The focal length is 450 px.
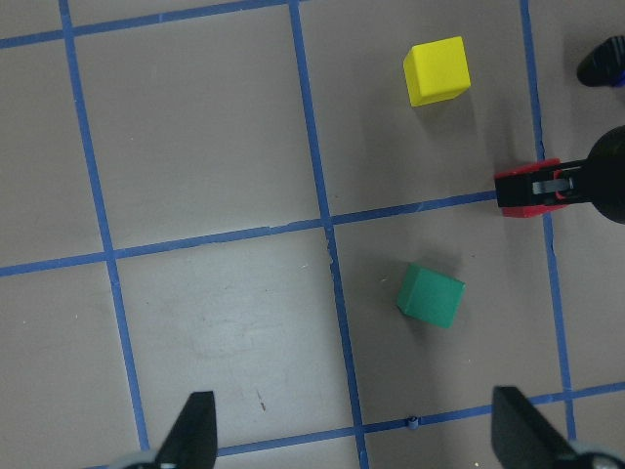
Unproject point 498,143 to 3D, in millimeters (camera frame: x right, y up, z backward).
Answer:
(198, 101, -489)

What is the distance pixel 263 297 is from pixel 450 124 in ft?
0.905

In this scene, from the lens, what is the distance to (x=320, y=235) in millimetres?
492

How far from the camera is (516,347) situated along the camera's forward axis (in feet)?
1.658

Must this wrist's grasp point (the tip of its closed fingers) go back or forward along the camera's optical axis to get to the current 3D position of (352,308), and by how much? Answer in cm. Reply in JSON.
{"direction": "forward", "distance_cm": 33.8}

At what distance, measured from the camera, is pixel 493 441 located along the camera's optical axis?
0.145m

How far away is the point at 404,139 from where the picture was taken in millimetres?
487

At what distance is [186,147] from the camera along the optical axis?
0.483 meters

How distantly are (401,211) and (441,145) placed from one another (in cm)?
8.3

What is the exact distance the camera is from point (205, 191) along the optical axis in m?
0.487

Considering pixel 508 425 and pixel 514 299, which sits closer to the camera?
pixel 508 425

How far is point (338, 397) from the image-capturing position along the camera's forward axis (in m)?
0.505

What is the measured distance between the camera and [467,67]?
43.5 cm

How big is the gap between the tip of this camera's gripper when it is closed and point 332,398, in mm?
366

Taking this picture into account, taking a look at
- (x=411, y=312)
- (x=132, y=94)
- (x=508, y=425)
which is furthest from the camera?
(x=132, y=94)

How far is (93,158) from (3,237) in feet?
0.426

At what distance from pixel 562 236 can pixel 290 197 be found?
0.301 meters

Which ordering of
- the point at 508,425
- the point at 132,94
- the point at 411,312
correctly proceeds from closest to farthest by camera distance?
1. the point at 508,425
2. the point at 411,312
3. the point at 132,94

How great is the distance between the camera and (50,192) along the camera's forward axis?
48.3 cm

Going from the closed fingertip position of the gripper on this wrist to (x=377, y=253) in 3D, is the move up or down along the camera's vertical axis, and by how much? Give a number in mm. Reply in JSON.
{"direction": "up", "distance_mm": 39}

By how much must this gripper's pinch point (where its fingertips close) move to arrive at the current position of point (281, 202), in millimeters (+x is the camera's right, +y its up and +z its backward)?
(-49, 94, -329)

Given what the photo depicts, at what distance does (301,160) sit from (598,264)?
0.348 m

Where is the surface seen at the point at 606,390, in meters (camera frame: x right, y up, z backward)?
(0.331, -0.175, -0.511)

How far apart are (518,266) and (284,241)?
25.8 centimetres

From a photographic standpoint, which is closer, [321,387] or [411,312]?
[411,312]

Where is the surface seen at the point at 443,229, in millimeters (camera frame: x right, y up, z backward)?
(140, 8, -495)
